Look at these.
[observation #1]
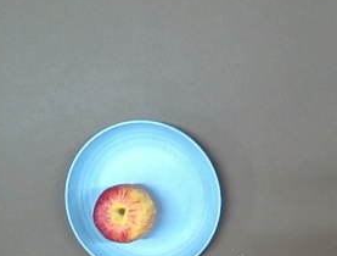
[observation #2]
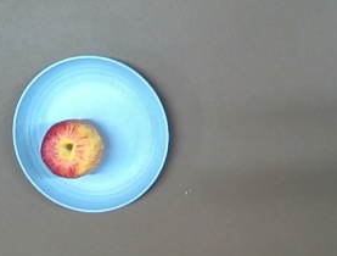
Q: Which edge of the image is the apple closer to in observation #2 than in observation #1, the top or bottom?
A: Top.
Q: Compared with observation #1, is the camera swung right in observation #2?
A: Yes.
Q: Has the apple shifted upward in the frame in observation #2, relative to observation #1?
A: Yes.
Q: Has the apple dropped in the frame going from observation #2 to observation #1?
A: Yes.
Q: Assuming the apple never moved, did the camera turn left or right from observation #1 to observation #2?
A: Right.
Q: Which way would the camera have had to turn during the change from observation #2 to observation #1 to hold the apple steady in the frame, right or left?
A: Right.
